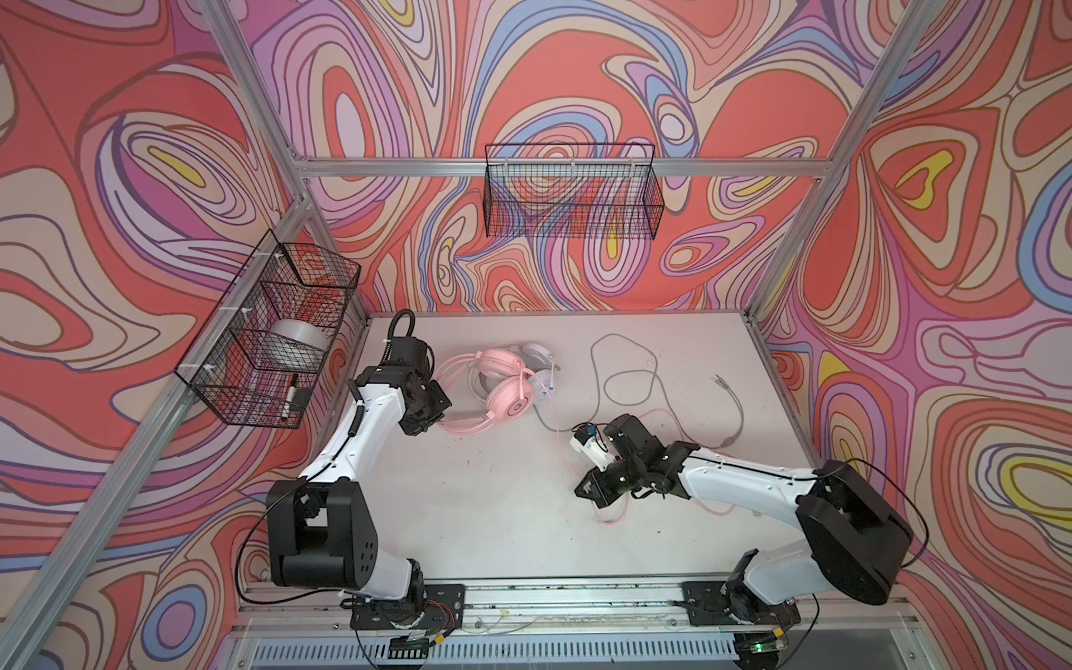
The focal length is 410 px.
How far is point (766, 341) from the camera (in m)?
1.241
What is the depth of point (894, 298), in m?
0.778
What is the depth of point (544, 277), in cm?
119.6
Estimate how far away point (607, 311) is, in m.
1.283
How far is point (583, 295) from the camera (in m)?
1.254
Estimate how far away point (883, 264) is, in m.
0.806
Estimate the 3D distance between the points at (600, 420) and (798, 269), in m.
0.668
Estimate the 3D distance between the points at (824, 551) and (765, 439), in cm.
56.8
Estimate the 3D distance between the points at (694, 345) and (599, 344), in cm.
27.3
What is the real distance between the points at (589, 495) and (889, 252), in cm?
75.2
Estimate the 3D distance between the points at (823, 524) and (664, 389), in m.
0.643
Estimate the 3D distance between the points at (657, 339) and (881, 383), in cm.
51.3
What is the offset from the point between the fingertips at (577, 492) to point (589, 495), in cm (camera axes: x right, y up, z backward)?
2.2, 0.5, 3.3
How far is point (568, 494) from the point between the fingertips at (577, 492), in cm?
5.3
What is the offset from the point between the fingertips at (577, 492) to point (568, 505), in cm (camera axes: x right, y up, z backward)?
-1.6, -3.9, -3.4
